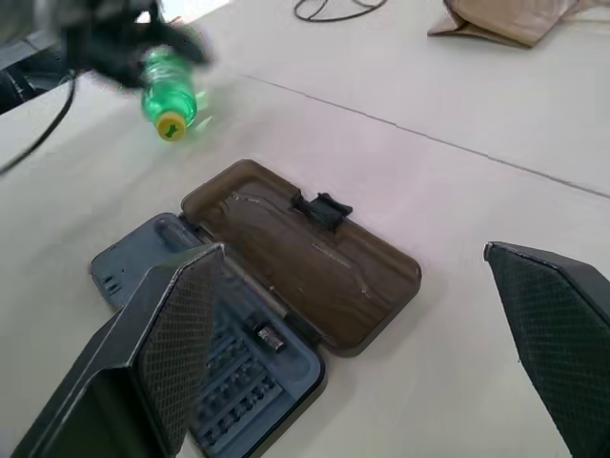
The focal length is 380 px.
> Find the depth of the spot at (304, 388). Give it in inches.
Depth: 8.4 inches.
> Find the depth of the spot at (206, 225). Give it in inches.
Depth: 12.6 inches.
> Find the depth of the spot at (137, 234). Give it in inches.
Depth: 12.9 inches.
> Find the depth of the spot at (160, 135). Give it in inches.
Depth: 16.0 inches.
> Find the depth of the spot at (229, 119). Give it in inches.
Depth: 17.5 inches.
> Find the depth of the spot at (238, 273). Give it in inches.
Depth: 11.0 inches.
